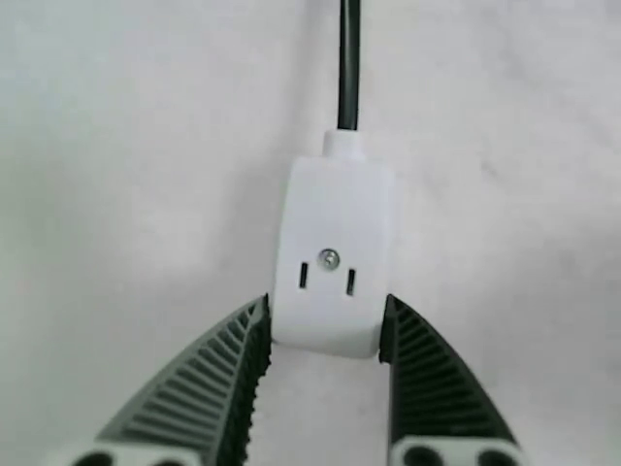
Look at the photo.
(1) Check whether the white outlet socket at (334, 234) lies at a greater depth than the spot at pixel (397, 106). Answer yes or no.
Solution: No.
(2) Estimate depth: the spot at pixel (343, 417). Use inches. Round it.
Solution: 7
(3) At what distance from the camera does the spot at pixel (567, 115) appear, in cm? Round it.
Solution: 14
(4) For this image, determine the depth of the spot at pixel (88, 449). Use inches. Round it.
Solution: 3
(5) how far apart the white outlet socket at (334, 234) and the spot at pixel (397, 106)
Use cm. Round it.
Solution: 6
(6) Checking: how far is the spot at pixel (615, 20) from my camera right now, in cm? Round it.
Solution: 13
